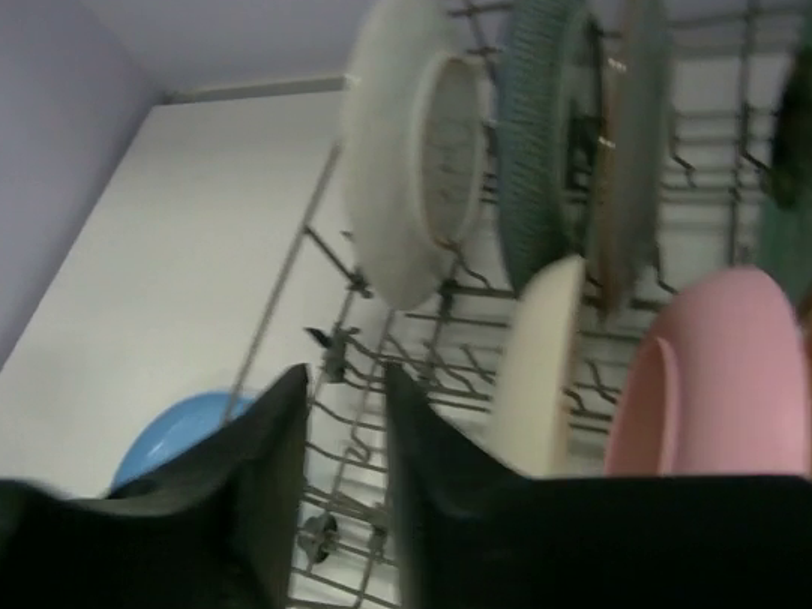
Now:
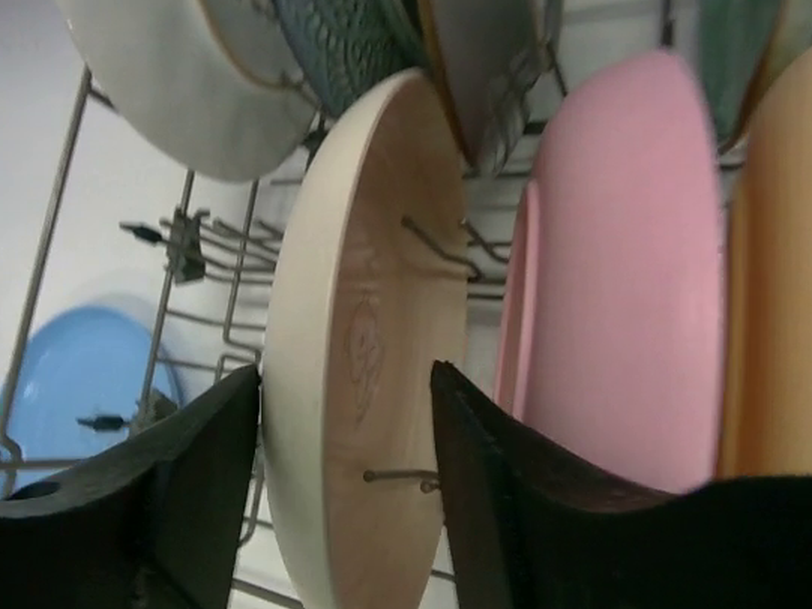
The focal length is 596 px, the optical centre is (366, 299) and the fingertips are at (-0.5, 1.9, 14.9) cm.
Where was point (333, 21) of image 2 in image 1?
[527, 217]
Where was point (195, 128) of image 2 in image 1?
[393, 269]
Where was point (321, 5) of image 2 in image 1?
[522, 208]
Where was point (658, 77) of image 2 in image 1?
[756, 285]
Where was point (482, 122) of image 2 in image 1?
[613, 296]
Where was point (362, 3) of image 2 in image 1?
[542, 208]
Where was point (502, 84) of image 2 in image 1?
[626, 273]
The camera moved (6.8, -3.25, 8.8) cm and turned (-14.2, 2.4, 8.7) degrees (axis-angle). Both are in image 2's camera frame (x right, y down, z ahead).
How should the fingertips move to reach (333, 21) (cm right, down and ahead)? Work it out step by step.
Match in image 1: (527, 217)
Lens distortion: small
With the camera's turn undone = (527, 217) rotated by (14.2, -2.4, -8.7) degrees = (484, 36)
Shift in x = 484 - 333 = 151 px
Pixels from centre = 484 - 366 = 118 px
Depth = (focal length * move right - pixels from centre * move ahead) / shift = (596 * 6.8 - 118 * 8.8) / 151 = (4052.8 - 1038.4) / 151 = 3014.4 / 151 = 20.0 cm
Right of the camera = (x - centre x) * depth / focal length = (333 - 366) * 20.0 / 596 = -1.1 cm
Down from the camera = (y - centre y) * depth / focal length = (21 - 299) * 20.0 / 596 = -9.3 cm
Offset = (right, down, depth) - fingertips = (-1.1, -9.3, 20.0) - (-0.5, 1.9, 14.9) = (-0.6, -11.2, 5.1) cm
Between the fingers? no
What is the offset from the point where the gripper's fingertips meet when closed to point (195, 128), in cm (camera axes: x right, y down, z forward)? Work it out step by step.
Match in image 1: (393, 269)
Lens distortion: small
With the camera's turn undone = (393, 269) rotated by (14.2, -2.4, -8.7) degrees = (352, 114)
Shift in x = 352 - 195 = 157 px
Pixels from centre = 352 - 366 = -14 px
Depth = (focal length * move right - pixels from centre * move ahead) / shift = (596 * 6.8 - (-14) * 8.8) / 157 = (4052.8 - (-123.2)) / 157 = 4176 / 157 = 26.6 cm
Right of the camera = (x - centre x) * depth / focal length = (195 - 366) * 26.6 / 596 = -7.6 cm
Down from the camera = (y - centre y) * depth / focal length = (128 - 299) * 26.6 / 596 = -7.6 cm
Offset = (right, down, depth) - fingertips = (-7.6, -7.6, 26.6) - (-0.5, 1.9, 14.9) = (-7.1, -9.5, 11.7) cm
Between the fingers? no
